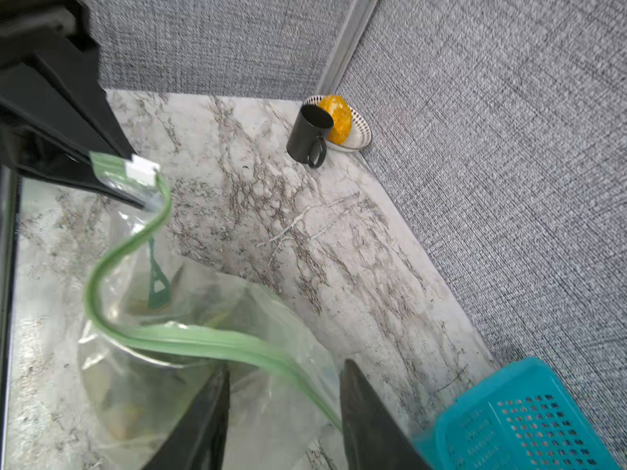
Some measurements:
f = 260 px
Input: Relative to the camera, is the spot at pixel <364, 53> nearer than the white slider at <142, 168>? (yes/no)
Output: No.
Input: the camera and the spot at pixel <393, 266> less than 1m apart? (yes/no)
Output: Yes.
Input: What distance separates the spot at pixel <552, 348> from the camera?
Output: 0.518m.
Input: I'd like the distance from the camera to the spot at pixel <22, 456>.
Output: 0.237m.
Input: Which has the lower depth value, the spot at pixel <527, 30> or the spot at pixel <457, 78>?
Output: The spot at pixel <527, 30>.
